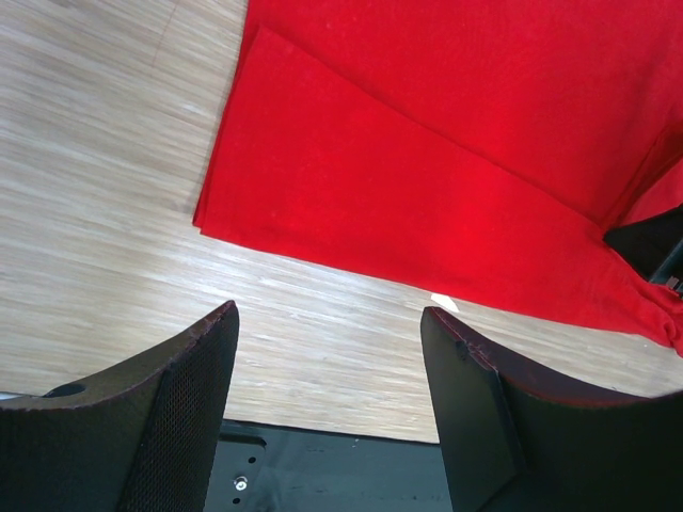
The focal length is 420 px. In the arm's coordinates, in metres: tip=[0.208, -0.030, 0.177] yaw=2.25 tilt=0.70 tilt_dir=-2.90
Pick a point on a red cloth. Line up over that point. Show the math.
Red cloth: pixel (456, 149)
Where the gripper would land: (257, 229)
Error right in the picture ≈ 0.160 m
Error up in the picture ≈ 0.056 m
Picture right, in the arm's axes = (cos(yaw), sin(yaw)) = (cos(2.25), sin(2.25)) = (-0.628, 0.778)
Picture up, in the arm's axes = (-sin(yaw), cos(yaw)) = (-0.778, -0.628)
Move = error right × picture right + error up × picture up = 0.160 × (-0.628, 0.778) + 0.056 × (-0.778, -0.628) = (-0.144, 0.089) m
Target = tip + move = (0.208, -0.030) + (-0.144, 0.089) = (0.064, 0.059) m
Distance to move = √((-0.144)² + 0.089²) = 0.169 m
Already lined up (within 0.02 m)? 0.169 ≥ 0.02, so no
